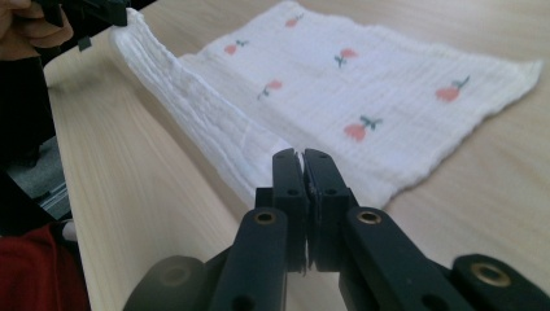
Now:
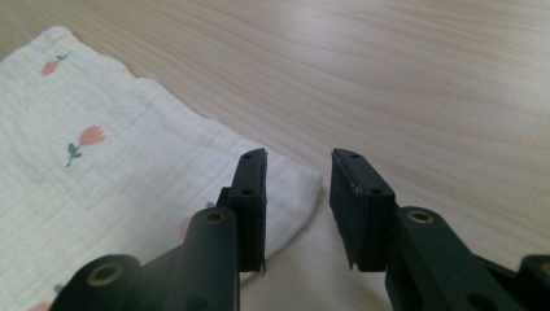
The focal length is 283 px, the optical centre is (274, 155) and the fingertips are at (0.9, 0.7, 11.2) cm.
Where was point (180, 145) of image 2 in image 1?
[419, 57]
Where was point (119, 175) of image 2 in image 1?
[379, 71]
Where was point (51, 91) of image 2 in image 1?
[300, 34]
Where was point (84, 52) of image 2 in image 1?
[314, 14]
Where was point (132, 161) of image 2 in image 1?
[385, 64]
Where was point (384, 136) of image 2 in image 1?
out of view
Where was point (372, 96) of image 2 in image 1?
out of view
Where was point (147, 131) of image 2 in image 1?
[388, 51]
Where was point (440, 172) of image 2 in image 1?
out of view
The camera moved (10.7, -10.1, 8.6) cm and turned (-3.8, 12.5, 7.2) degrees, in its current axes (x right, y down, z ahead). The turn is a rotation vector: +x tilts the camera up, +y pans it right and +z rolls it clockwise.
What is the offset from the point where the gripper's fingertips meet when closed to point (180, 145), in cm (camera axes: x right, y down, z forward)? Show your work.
Match in image 1: (419, 57)
Lens distortion: small
With the camera's turn undone = (419, 57) rotated by (3.8, -12.5, -7.2) degrees = (337, 31)
Disparity in x = 337 - 180 = 157 px
Pixels from centre = 337 - 274 = 63 px
Depth = (focal length * move right - pixels from centre * move ahead) / disparity = (283 * 10.7 - 63 * 8.6) / 157 = (3028.1 - 541.8) / 157 = 2486.3 / 157 = 15.8 cm
Right of the camera = (x - centre x) * depth / focal length = (180 - 274) * 15.8 / 283 = -5.2 cm
Down from the camera = (y - centre y) * depth / focal length = (145 - 155) * 15.8 / 283 = -0.6 cm
From the fingertips = (right, down, depth) - fingertips = (-5.2, -0.6, 15.8) - (0.9, 0.7, 11.2) = (-6.1, -1.3, 4.6) cm
Between the fingers? no
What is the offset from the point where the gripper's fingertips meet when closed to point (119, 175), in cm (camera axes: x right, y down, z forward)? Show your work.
Match in image 1: (379, 71)
Lens distortion: small
With the camera's turn undone = (379, 71) rotated by (3.8, -12.5, -7.2) degrees = (303, 47)
Disparity in x = 303 - 119 = 184 px
Pixels from centre = 303 - 274 = 29 px
Depth = (focal length * move right - pixels from centre * move ahead) / disparity = (283 * 10.7 - 29 * 8.6) / 184 = (3028.1 - 249.4) / 184 = 2778.7 / 184 = 15.1 cm
Right of the camera = (x - centre x) * depth / focal length = (119 - 274) * 15.1 / 283 = -8.3 cm
Down from the camera = (y - centre y) * depth / focal length = (175 - 155) * 15.1 / 283 = 1.1 cm
From the fingertips = (right, down, depth) - fingertips = (-8.3, 1.1, 15.1) - (0.9, 0.7, 11.2) = (-9.2, 0.4, 3.9) cm
Between the fingers? no
